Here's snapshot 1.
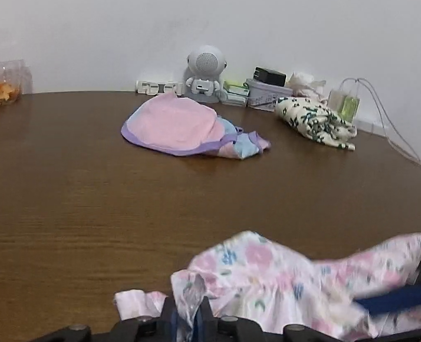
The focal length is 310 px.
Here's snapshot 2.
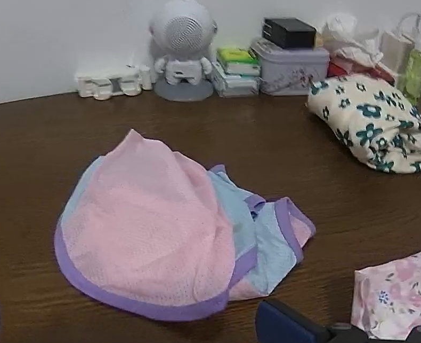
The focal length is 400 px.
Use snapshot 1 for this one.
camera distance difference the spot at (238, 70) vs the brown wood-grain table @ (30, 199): 47.8 cm
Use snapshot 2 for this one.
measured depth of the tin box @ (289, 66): 53.0 cm
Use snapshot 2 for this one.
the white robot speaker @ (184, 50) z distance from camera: 49.5 cm
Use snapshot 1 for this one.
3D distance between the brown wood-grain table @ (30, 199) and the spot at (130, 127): 20.1 cm
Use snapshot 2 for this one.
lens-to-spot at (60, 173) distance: 38.8 cm
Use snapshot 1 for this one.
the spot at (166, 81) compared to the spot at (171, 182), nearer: the spot at (171, 182)
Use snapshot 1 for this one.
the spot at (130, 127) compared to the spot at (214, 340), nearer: the spot at (214, 340)
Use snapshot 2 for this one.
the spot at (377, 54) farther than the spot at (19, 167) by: 16.8 cm
